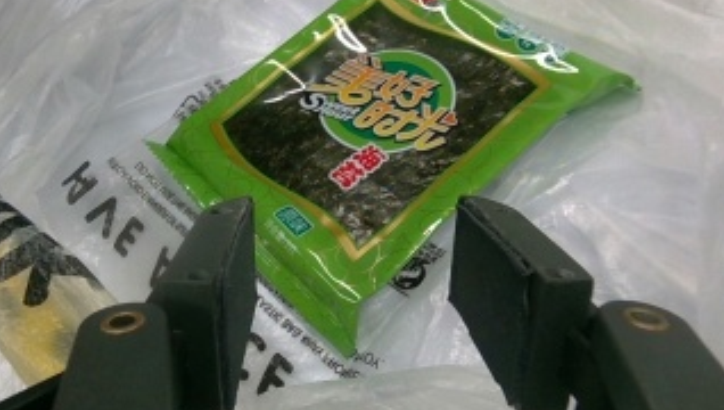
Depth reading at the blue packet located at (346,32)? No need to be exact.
I'd need a view that shows the blue packet, and this one doesn't.
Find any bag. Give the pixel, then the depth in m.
(711,176), 0.17 m
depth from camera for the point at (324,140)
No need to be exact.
0.18 m
